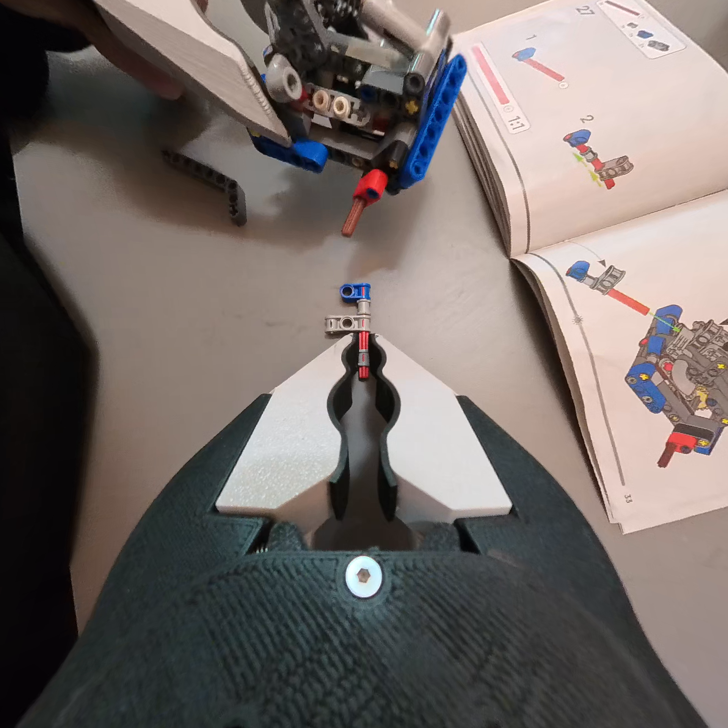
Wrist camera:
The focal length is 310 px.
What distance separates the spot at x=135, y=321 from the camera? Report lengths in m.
0.172
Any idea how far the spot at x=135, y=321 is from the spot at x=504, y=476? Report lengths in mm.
197
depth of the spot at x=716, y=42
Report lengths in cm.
15.5
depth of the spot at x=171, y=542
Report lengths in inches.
2.3
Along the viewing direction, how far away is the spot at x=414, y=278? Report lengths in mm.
158
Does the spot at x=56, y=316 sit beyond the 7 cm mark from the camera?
yes
